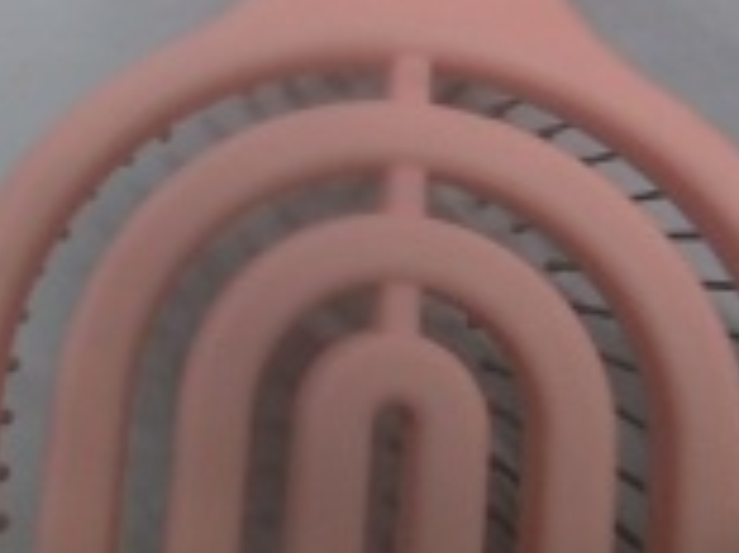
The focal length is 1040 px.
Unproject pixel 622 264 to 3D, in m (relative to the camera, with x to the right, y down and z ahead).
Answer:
(0.017, -0.001, 0.073)

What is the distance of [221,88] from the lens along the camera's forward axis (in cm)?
7.5

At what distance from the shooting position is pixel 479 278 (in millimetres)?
71

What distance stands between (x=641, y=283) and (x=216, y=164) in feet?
0.10

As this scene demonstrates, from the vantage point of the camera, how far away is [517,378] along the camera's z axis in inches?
2.85

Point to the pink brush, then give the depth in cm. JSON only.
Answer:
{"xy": [393, 469], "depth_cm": 7.2}

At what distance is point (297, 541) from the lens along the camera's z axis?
68 mm

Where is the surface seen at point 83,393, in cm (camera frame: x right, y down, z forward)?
(-1.9, 0.8, 6.9)

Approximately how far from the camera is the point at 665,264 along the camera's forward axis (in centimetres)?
7.3

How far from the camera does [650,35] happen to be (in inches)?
4.50

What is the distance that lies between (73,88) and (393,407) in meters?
0.06

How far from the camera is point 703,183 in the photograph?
7.6cm

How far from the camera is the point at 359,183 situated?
7.5 cm

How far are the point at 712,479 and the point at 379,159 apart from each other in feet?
0.10
